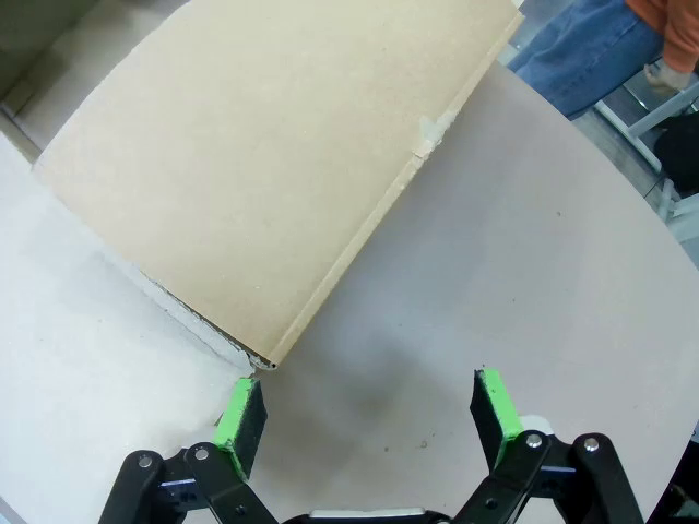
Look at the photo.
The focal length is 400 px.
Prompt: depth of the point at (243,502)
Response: Around 3.0 inches

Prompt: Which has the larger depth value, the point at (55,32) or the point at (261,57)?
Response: The point at (55,32)

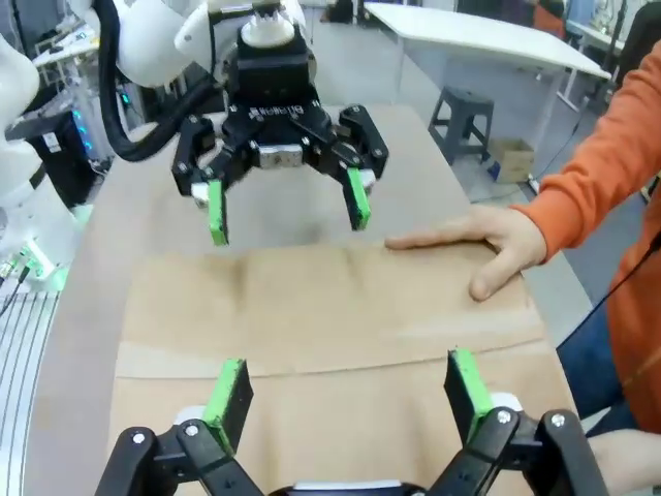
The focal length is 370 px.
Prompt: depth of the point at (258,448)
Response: Around 8.6 inches

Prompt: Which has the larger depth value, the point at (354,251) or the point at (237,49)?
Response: The point at (354,251)

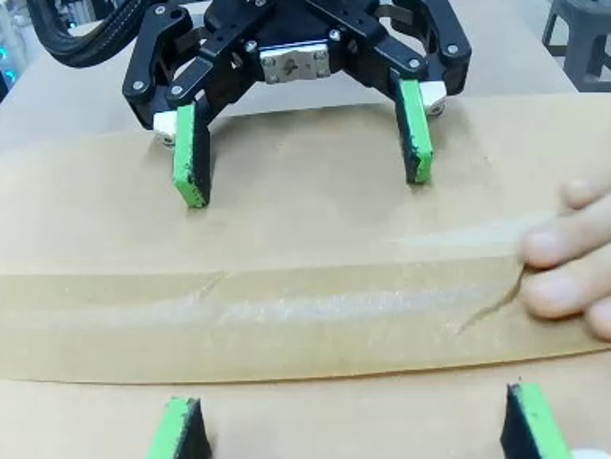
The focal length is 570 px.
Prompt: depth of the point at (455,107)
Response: Around 10.4 inches

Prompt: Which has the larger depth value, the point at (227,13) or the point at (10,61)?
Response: The point at (10,61)

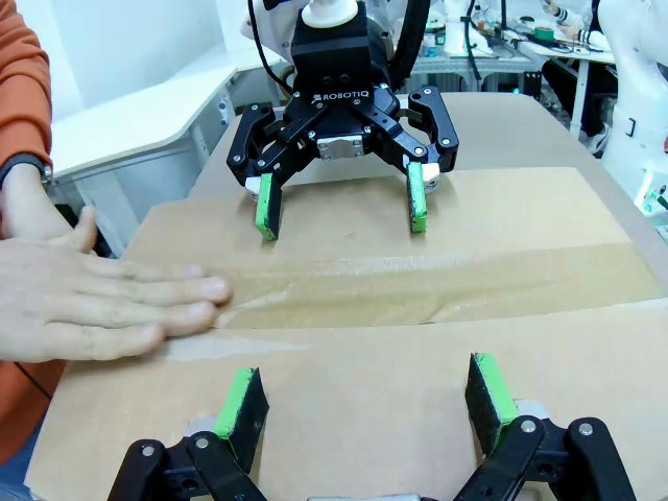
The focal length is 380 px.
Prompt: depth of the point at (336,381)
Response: Around 6.1 inches

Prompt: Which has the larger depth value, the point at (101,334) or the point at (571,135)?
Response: The point at (571,135)

